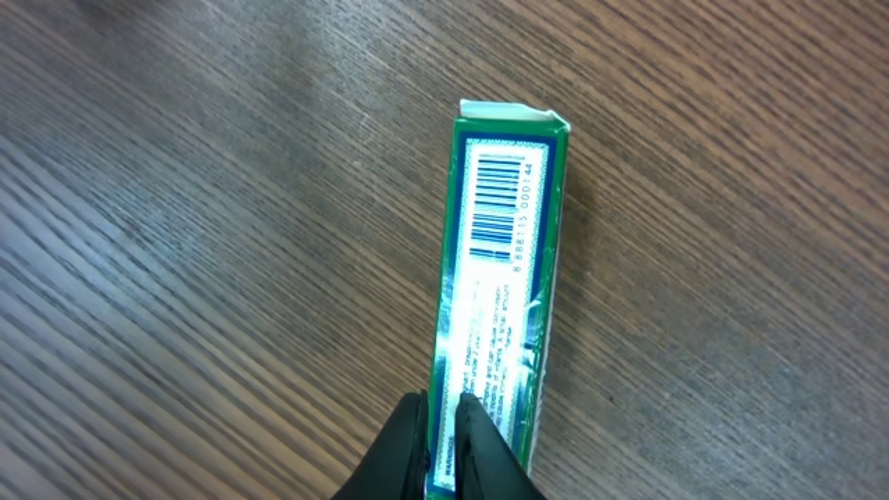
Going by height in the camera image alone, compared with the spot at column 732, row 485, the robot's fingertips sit higher.
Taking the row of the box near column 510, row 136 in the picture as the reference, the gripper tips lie below it.
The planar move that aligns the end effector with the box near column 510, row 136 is 1.4 centimetres to the right and 5.4 centimetres up.
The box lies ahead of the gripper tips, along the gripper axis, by 1.9 centimetres.
